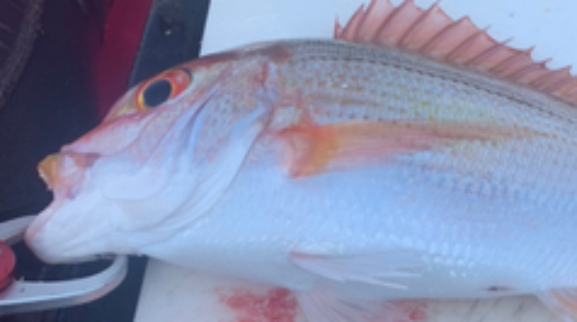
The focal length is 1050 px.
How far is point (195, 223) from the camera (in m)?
0.38
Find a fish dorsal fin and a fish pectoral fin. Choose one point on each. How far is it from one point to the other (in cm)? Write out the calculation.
Fish dorsal fin: pixel (520, 71), depth ≈ 41.1 cm
Fish pectoral fin: pixel (374, 141), depth ≈ 38.0 cm
Gap across the image ≈ 6.3 cm
Depth gap = 41.1 − 38.0 = 3.1 cm
Distance = √(gap across the image² + depth gap²) = √(6.3² + 3.1²) = 7.0 cm
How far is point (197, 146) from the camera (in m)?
0.38
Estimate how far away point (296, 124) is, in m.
0.39
